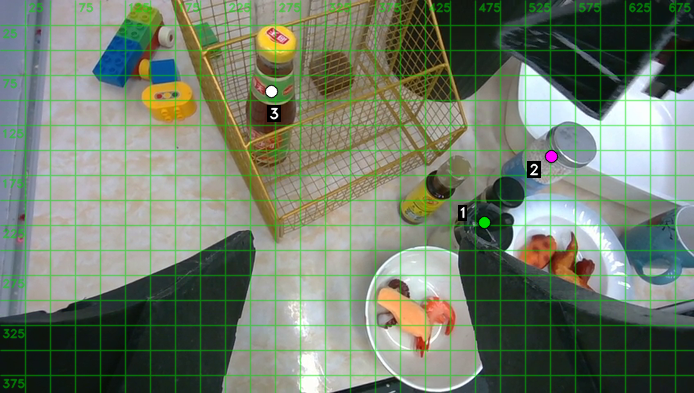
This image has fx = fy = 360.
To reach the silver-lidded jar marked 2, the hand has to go right.
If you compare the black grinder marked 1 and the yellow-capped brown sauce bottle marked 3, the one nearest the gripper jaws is the yellow-capped brown sauce bottle.
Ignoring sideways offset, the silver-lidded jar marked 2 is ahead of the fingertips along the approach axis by 0.23 m.
